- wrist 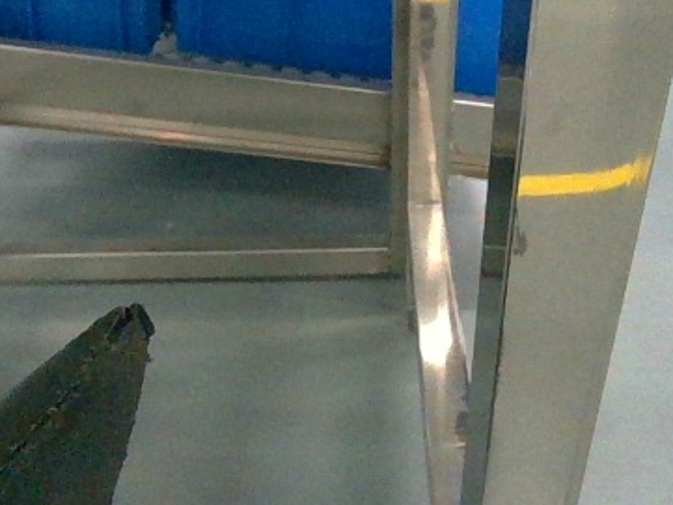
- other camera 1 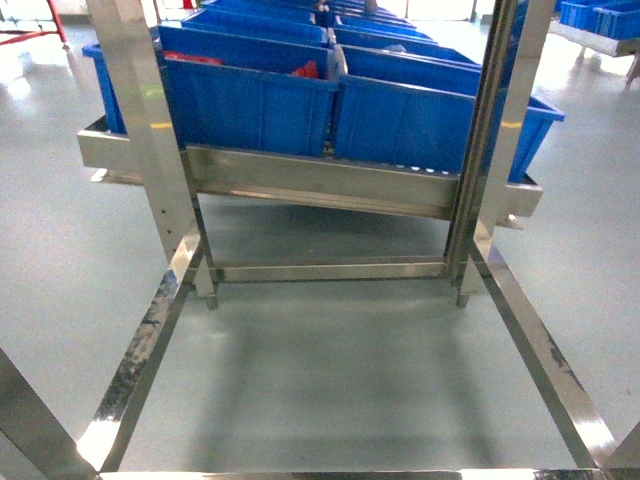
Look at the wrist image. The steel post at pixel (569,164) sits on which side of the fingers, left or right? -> Right
